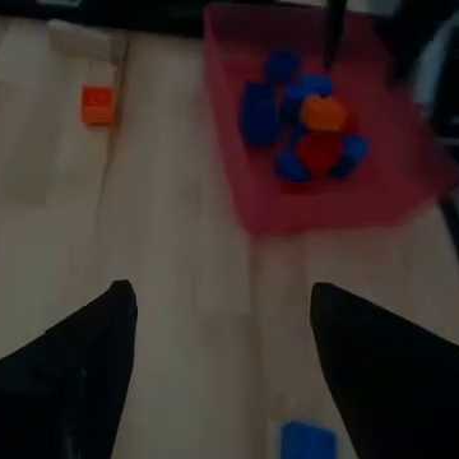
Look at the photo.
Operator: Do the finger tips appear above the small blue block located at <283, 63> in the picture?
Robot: no
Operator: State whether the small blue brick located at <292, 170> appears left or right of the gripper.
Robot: right
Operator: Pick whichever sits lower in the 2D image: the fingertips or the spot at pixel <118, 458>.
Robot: the spot at pixel <118, 458>
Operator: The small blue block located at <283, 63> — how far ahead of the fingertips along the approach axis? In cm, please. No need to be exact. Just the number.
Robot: 39
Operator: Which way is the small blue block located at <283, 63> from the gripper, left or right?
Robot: right
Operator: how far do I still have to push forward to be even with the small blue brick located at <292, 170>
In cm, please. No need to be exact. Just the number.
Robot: 29
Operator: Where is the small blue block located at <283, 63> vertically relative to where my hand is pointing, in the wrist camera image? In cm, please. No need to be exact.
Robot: up: 8
